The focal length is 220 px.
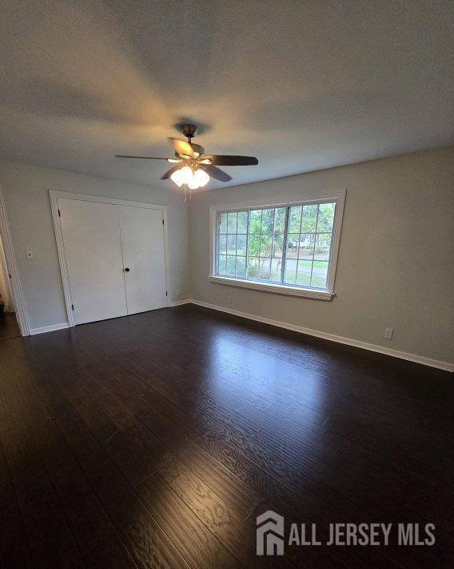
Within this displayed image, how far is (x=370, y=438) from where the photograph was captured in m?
1.60

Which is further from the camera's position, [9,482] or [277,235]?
[277,235]

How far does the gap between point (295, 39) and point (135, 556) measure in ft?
8.32

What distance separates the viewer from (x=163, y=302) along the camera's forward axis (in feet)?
15.2

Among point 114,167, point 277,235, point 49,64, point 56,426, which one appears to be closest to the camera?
point 49,64

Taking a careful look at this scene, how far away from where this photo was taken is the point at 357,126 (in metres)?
1.88

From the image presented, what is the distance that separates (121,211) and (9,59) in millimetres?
2631

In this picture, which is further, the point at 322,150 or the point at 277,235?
the point at 277,235

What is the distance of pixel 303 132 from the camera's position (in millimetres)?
2020

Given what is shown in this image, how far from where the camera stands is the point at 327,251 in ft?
10.5

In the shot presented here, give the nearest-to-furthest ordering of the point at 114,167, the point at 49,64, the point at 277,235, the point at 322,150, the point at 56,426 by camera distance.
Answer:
the point at 49,64 → the point at 56,426 → the point at 322,150 → the point at 114,167 → the point at 277,235

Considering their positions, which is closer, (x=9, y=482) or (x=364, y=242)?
(x=9, y=482)

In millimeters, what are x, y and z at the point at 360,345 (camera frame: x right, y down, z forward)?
(1791, 817, 2977)

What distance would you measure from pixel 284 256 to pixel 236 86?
2.49m

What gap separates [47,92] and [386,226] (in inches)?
133

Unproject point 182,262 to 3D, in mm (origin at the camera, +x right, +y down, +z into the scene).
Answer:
(-968, -488, 4828)

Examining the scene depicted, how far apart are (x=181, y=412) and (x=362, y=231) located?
2878 mm

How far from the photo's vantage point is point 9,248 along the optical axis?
9.66ft

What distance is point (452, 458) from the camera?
1455 mm

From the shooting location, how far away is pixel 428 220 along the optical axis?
238 centimetres

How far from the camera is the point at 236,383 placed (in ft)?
7.23

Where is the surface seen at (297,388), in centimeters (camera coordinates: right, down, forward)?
(68, 100, 214)

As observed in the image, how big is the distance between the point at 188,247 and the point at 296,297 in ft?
8.57
